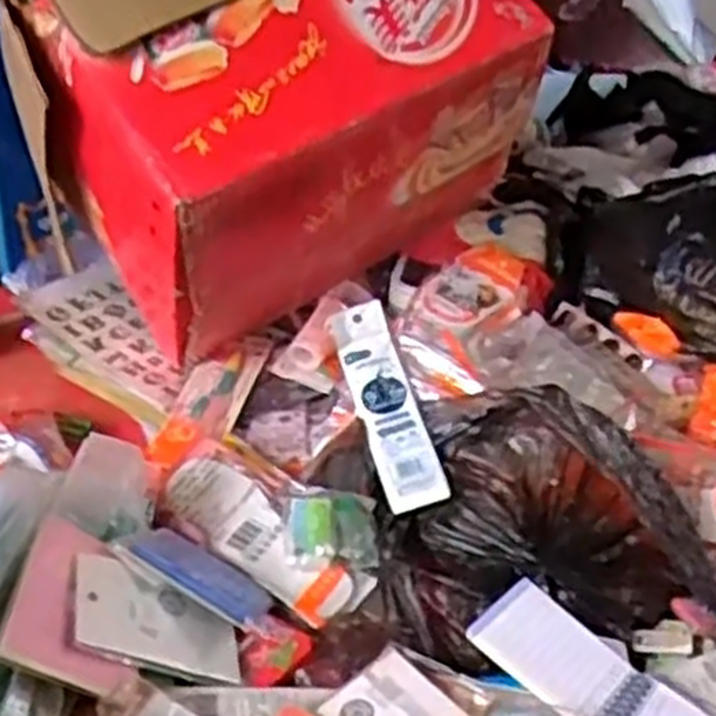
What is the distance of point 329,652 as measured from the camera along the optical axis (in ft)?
2.36

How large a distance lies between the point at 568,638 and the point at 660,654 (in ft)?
0.25

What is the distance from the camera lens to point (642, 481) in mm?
765

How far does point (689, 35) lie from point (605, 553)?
51.27 inches

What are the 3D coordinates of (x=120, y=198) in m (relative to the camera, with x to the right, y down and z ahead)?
(-0.194, -0.130, 0.874)

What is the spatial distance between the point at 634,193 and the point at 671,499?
49.8 cm

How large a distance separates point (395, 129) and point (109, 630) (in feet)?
1.50

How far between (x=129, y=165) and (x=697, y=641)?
54.7 centimetres

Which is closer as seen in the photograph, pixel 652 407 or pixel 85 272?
pixel 652 407

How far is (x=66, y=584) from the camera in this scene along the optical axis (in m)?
0.67

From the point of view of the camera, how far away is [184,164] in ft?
2.59

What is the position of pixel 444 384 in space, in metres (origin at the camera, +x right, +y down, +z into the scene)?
(0.071, 0.021, 0.858)

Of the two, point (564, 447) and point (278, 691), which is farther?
point (564, 447)

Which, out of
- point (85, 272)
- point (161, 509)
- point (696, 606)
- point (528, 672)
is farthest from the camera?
point (85, 272)

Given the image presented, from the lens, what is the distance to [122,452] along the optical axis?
76.1cm

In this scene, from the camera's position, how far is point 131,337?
1.02 meters

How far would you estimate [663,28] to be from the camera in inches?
70.80

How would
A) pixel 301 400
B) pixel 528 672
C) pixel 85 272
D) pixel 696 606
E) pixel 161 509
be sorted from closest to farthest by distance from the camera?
1. pixel 528 672
2. pixel 696 606
3. pixel 161 509
4. pixel 301 400
5. pixel 85 272

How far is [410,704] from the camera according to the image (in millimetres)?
647

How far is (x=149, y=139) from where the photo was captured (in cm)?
78.9

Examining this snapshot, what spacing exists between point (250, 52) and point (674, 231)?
0.44m

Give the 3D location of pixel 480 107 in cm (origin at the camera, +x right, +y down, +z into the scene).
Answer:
(10.6, -21.7, 92.4)

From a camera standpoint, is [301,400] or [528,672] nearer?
[528,672]
